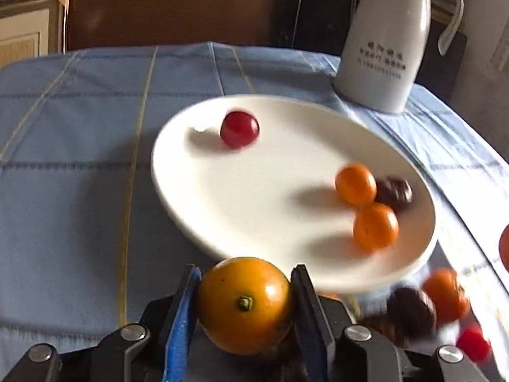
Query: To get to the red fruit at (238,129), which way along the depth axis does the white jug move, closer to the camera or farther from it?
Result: closer
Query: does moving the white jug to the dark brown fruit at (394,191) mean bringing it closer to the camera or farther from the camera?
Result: closer
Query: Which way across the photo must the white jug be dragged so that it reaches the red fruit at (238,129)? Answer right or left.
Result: left
